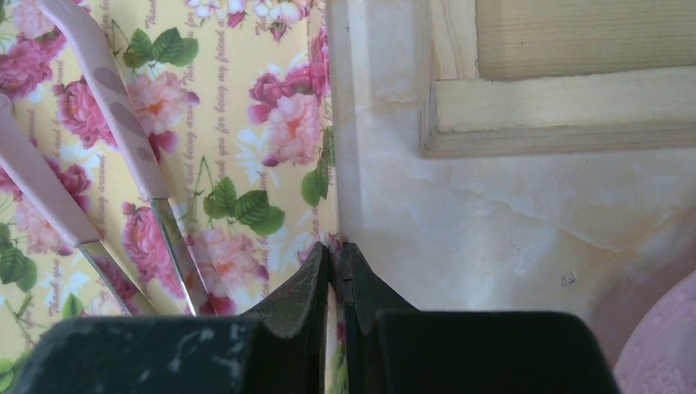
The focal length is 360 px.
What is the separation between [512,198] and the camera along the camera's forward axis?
150mm

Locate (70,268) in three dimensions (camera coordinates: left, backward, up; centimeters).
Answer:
(12.8, -16.1, -3.2)

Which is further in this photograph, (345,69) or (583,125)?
(345,69)

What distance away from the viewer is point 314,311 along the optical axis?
0.078 metres

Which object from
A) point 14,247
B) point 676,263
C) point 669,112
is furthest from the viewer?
point 14,247

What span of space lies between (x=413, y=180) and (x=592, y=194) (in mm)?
74

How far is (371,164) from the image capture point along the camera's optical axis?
6.19 inches

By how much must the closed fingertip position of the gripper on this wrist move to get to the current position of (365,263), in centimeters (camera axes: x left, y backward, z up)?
(-1.0, 3.4, 0.0)

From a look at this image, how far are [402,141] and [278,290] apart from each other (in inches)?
3.57

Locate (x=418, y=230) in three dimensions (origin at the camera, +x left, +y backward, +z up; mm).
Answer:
(-30, -153, -13)

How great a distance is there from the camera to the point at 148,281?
0.157 meters

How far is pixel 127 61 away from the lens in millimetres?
166

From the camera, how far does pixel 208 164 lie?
159 mm

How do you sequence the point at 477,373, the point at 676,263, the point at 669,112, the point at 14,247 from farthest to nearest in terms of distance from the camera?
1. the point at 14,247
2. the point at 676,263
3. the point at 669,112
4. the point at 477,373

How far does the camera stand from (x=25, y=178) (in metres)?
0.160

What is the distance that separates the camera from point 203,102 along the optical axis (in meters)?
0.161

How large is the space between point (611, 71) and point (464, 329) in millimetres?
164

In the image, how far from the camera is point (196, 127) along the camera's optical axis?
0.161 m

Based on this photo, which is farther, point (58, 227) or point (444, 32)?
point (58, 227)

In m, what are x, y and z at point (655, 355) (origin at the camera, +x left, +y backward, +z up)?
(-0.109, -0.125, -0.055)

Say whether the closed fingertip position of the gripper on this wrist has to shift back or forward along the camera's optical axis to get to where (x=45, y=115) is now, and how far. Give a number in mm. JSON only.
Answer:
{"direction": "forward", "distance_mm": 18}

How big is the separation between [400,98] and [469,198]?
0.053 meters

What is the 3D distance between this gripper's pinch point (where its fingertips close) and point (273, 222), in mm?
31

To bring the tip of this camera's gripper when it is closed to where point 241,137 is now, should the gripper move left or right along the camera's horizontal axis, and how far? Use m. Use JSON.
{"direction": "left", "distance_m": 0.044}

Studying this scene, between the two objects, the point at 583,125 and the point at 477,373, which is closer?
the point at 477,373

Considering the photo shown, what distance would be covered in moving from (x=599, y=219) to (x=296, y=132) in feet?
0.436

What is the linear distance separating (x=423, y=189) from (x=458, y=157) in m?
0.020
